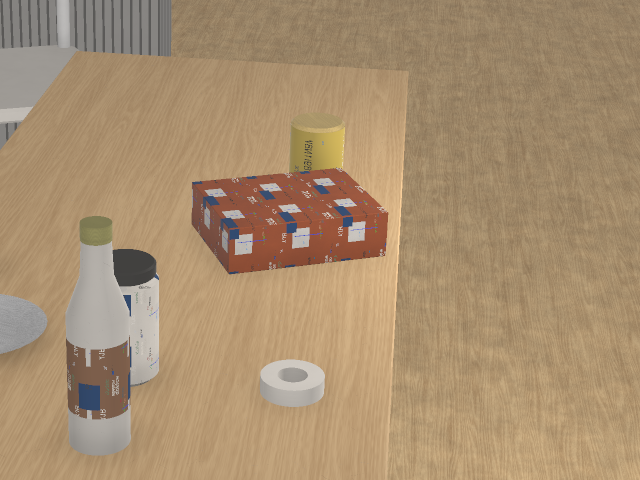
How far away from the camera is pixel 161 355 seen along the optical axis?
164.1 centimetres

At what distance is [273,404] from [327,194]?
17.48 inches

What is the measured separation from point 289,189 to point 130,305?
0.458m

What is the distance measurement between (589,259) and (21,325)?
82.89 inches

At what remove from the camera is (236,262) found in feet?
6.023

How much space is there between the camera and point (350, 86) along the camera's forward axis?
2549 millimetres

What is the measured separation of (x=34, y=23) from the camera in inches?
137.41

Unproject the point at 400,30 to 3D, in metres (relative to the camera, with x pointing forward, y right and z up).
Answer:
(5.308, 0.283, 0.737)

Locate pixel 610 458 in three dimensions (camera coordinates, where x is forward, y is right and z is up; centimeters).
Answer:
(273.2, 52.6, -39.6)

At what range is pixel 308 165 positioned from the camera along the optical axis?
2032 mm

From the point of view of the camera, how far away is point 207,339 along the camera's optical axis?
1.680 m

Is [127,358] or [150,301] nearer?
[127,358]

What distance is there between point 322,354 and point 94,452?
31.4cm

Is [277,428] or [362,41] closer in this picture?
[277,428]

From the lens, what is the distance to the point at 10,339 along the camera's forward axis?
165.2 centimetres

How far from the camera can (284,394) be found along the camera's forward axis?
5.072 feet

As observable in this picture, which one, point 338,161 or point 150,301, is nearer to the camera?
point 150,301

